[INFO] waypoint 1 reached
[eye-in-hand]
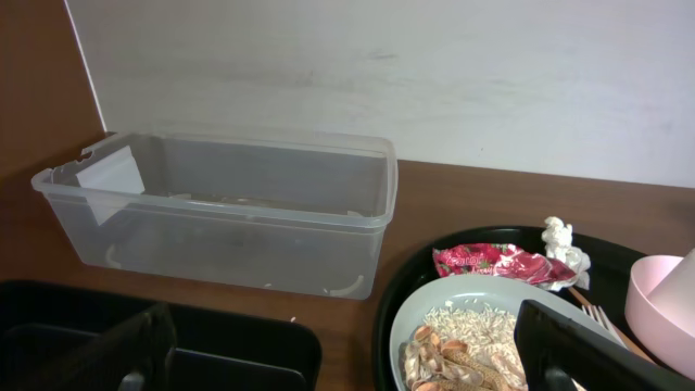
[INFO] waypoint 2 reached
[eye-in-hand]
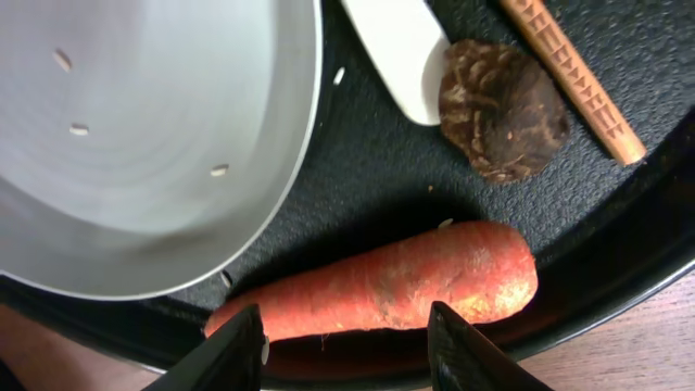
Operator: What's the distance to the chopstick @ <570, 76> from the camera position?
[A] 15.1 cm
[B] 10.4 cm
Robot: B
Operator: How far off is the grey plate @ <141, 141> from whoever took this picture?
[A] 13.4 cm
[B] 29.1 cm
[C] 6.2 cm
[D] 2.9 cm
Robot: A
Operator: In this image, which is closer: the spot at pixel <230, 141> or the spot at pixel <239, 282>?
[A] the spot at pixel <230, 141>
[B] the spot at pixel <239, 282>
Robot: A
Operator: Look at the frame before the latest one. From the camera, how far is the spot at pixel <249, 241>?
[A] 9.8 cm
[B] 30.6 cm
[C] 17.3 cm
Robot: B
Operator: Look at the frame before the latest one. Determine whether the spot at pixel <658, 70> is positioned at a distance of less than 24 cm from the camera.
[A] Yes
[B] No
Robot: B
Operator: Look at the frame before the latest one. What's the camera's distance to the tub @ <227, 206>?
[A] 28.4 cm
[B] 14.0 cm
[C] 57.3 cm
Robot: A
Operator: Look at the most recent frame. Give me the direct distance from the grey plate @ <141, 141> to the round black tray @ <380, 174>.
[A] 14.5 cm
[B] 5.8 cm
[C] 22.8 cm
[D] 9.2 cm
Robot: D
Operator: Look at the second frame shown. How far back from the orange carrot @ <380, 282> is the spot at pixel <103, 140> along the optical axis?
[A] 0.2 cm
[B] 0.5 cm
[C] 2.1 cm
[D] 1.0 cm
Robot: C
